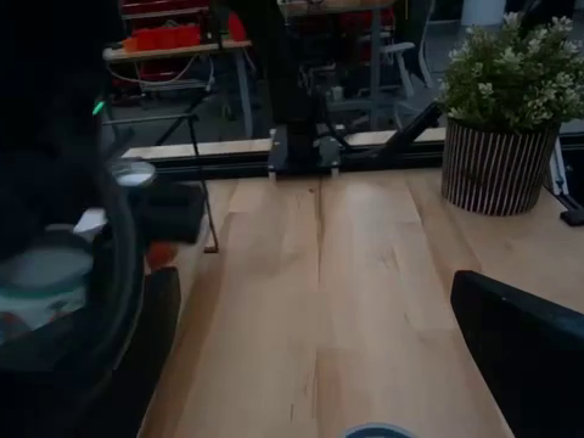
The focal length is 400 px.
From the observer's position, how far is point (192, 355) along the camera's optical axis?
37.8cm

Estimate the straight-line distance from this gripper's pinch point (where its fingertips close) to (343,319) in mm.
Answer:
310

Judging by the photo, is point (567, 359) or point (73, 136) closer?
point (567, 359)

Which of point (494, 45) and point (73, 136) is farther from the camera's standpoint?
point (494, 45)

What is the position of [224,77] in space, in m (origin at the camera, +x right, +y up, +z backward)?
(-0.606, 1.270, -3.530)

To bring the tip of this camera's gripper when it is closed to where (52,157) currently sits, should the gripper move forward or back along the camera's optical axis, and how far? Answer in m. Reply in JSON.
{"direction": "forward", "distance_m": 0.066}

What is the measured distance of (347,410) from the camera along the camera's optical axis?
1.048ft

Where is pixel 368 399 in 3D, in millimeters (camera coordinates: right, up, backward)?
(63, -151, -326)

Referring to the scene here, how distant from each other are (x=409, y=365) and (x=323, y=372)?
78mm

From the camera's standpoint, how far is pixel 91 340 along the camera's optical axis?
65 millimetres

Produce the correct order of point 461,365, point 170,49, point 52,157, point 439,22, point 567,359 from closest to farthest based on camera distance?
point 567,359
point 52,157
point 461,365
point 170,49
point 439,22

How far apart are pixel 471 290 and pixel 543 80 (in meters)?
0.461

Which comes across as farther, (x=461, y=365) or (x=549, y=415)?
(x=461, y=365)

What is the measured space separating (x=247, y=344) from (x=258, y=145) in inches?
21.35

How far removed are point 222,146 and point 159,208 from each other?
0.662m

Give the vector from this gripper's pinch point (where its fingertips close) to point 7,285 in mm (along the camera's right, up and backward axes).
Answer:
(-181, -20, -125)

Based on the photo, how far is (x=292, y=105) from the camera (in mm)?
605

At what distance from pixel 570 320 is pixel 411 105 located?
10.788ft

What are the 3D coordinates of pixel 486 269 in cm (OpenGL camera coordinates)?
(22.3, -5.8, -45.2)

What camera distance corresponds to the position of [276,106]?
1.991 ft

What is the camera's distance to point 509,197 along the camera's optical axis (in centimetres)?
52.6

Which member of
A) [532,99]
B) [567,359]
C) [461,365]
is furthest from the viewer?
[532,99]

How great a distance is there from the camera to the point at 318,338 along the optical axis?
0.385 meters

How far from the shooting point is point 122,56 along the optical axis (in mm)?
3164

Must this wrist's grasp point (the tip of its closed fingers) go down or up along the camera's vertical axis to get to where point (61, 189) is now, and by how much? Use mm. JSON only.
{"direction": "up", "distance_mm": 33}

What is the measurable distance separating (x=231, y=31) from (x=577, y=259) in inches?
120.98

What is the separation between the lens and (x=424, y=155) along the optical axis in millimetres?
686
